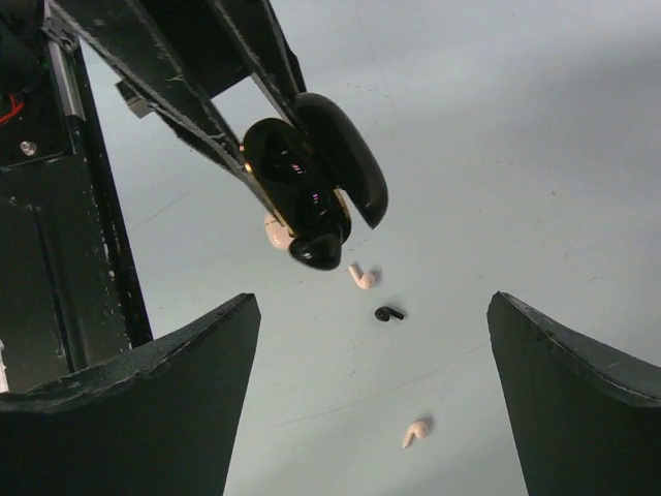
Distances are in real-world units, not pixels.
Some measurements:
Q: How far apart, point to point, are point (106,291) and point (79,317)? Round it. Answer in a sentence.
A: Point (106,291) and point (79,317) sit about 4 cm from each other.
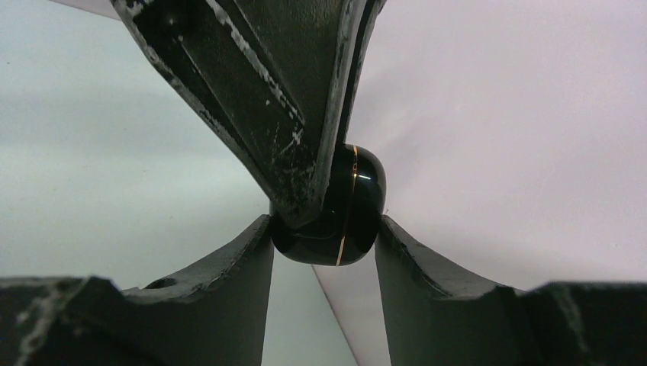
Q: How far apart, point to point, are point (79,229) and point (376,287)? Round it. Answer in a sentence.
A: Point (79,229) and point (376,287) sit about 40 cm from each other.
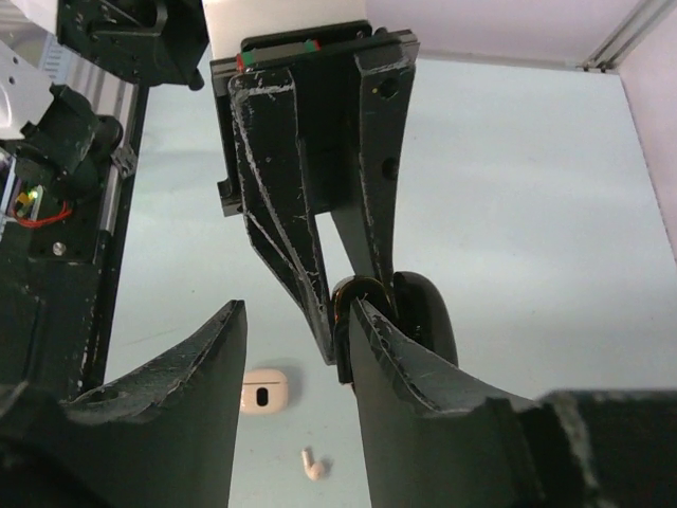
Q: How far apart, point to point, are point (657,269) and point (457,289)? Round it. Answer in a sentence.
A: Point (657,269) and point (457,289) sit about 28 cm from each other.
